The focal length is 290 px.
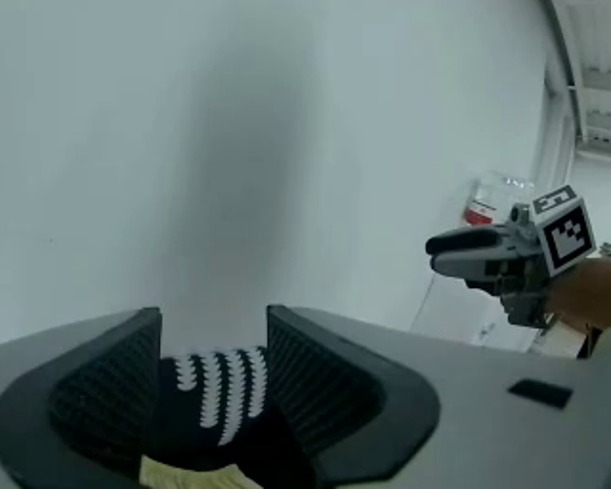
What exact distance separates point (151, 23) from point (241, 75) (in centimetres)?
19.2

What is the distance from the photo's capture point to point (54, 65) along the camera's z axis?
26.2 cm

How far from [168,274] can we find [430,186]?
910 mm

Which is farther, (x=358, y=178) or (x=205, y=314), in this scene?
(x=358, y=178)

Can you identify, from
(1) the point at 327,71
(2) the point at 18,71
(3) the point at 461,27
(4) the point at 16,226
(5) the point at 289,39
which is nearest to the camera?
(2) the point at 18,71

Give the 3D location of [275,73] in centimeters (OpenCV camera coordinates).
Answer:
(-4.3, -33.5, 50.7)

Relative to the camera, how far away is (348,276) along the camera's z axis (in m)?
0.93

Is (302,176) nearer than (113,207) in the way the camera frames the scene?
No

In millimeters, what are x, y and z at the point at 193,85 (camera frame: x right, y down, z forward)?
(-183, -274, 418)

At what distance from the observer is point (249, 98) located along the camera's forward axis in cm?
49.6

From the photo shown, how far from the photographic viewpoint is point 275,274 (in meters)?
0.74

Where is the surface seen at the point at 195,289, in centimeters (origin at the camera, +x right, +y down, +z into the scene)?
(-23.2, 10.6, 61.2)

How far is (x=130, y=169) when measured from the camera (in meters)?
0.42

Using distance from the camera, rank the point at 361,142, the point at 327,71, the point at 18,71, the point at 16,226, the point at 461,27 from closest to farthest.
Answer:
1. the point at 18,71
2. the point at 16,226
3. the point at 327,71
4. the point at 361,142
5. the point at 461,27

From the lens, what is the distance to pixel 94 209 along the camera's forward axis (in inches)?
15.97

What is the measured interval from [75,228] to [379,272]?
0.91 m

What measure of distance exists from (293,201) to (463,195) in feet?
3.07

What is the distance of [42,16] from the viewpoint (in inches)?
8.40

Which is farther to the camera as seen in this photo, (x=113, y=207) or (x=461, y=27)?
(x=461, y=27)

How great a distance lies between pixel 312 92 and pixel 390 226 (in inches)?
20.94

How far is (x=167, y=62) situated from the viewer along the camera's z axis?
37.1 centimetres

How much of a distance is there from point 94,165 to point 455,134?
3.855 feet

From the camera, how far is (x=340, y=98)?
0.64 m
